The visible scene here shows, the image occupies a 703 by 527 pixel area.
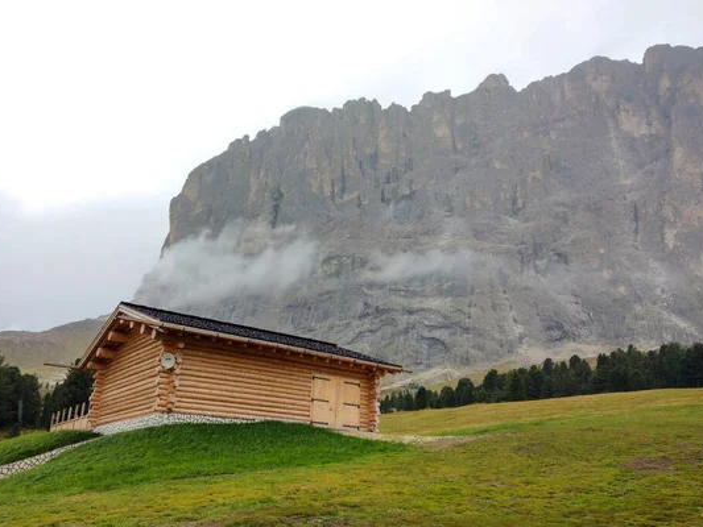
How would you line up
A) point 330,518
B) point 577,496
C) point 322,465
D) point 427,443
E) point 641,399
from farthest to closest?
point 641,399, point 427,443, point 322,465, point 577,496, point 330,518

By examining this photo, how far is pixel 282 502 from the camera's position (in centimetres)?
1442

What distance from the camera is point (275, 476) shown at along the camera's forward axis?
1885 centimetres

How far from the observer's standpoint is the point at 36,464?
2541 cm

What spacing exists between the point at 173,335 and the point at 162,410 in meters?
2.94

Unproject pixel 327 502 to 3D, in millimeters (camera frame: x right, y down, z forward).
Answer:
(-522, 5234, 14489)

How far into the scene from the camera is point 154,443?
2326 cm

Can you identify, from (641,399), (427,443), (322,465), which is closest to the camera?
(322,465)

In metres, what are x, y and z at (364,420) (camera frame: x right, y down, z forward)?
(0.63, 7.60, 31.98)

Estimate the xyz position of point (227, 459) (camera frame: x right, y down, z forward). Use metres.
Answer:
(-4.11, 6.49, 21.86)

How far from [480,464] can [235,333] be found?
40.0 feet

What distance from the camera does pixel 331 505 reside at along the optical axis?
14.2 meters

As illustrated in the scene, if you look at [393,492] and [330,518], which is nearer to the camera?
[330,518]

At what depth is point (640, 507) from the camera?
550 inches

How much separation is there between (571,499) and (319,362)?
16851mm

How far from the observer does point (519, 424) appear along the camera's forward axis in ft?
108

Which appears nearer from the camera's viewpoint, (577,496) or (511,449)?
(577,496)

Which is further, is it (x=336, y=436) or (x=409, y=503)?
(x=336, y=436)

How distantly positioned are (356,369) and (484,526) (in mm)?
19610

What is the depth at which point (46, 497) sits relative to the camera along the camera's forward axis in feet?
58.2

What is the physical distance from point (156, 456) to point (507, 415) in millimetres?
37032

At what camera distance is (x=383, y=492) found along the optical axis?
1597 cm

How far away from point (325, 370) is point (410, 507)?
1681 centimetres
